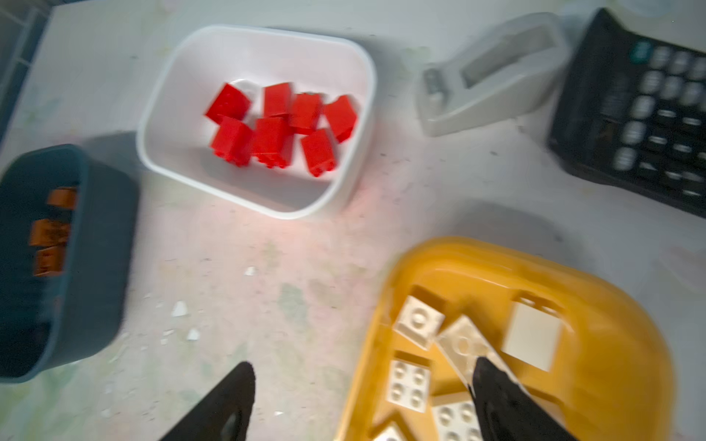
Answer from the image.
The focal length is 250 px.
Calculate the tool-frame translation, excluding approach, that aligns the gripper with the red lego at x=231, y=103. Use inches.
5.9 inches left; 3.2 inches up

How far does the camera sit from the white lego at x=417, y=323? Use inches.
8.4 inches

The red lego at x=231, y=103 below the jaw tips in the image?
No

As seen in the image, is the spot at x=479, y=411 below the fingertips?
Yes

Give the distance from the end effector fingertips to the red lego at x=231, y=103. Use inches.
12.6 inches

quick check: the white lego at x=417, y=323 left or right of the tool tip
Right

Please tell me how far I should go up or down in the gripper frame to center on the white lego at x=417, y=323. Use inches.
3.0 inches down

